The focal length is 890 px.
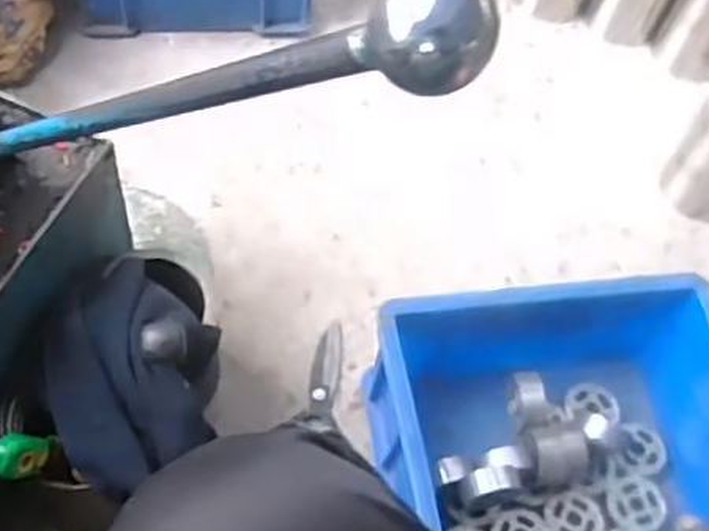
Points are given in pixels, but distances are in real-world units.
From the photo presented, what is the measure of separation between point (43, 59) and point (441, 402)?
2.014 feet

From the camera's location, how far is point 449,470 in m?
0.783

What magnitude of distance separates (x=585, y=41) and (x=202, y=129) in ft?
1.598

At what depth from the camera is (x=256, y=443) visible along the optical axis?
1.200 feet

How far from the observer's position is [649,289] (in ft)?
2.671

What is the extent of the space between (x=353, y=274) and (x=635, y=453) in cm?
32.3

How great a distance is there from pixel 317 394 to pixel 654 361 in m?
0.323

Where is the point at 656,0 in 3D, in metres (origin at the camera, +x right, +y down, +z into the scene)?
(0.343, -0.304, 1.089)

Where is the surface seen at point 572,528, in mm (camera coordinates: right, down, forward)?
(193, 238, 820)

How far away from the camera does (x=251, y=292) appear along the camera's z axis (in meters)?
0.923

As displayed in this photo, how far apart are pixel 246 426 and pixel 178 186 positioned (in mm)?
286

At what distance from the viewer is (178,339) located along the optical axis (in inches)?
21.22

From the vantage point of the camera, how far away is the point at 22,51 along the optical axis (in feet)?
3.232

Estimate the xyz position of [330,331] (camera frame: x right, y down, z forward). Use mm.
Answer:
(-28, 68, 905)

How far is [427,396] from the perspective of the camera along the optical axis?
2.703 feet

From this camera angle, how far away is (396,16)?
204mm

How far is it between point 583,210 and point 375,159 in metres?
0.236

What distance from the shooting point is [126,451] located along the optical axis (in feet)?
2.090
